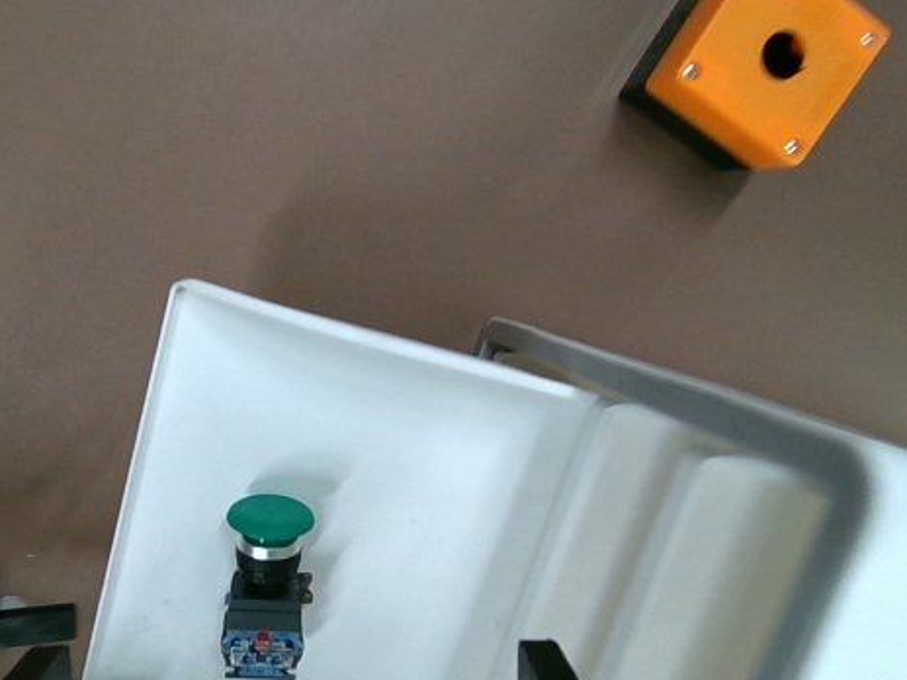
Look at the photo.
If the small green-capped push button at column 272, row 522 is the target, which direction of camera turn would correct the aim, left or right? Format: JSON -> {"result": "left"}
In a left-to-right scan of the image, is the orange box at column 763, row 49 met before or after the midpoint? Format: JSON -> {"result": "after"}
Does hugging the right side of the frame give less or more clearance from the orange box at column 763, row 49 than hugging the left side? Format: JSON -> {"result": "less"}
